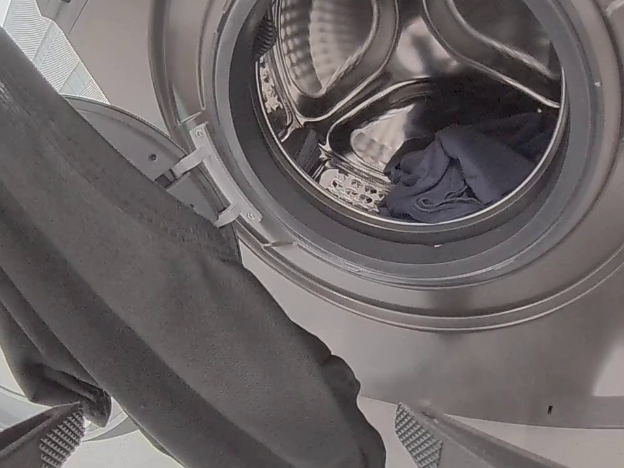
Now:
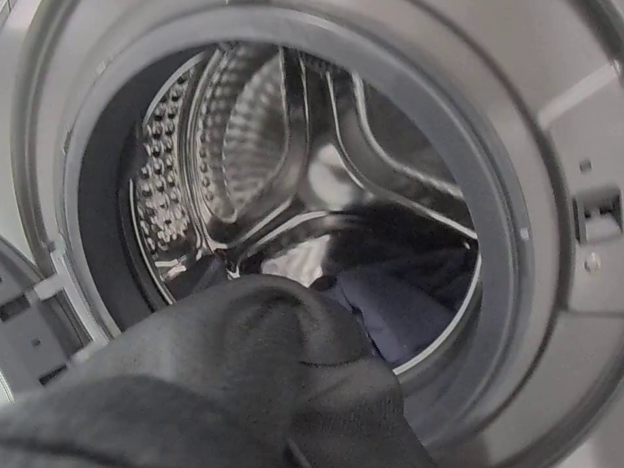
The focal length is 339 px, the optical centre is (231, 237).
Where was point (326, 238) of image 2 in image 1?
[412, 106]
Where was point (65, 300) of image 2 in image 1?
[205, 171]
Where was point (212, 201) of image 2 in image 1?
[301, 79]
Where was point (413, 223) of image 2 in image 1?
[492, 89]
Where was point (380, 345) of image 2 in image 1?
[475, 190]
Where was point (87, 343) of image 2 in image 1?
[227, 206]
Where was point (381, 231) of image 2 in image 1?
[464, 97]
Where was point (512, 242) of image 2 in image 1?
[590, 89]
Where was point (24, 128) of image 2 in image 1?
[161, 22]
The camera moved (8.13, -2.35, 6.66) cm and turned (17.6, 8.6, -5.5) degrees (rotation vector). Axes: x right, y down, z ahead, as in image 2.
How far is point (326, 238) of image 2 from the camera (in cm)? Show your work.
Match in image 1: (412, 106)
Lens distortion: too large to triangulate
Estimated depth ≈ 47.4 cm
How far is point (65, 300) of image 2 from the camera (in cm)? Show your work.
Match in image 1: (205, 171)
Lens distortion: too large to triangulate
Estimated depth ≈ 31.3 cm
